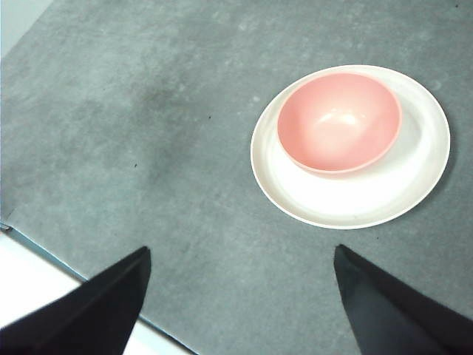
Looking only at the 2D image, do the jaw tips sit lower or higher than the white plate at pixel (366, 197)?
lower
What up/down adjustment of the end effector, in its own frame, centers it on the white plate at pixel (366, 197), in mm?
down: 72 mm
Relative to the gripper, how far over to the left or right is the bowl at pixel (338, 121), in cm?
right: 11.3 cm
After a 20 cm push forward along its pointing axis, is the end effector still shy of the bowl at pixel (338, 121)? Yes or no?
yes
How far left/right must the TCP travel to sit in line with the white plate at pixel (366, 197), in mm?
right: 127 mm
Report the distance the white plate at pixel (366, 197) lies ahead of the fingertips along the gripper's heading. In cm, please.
approx. 20.6 cm
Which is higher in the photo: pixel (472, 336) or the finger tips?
the finger tips
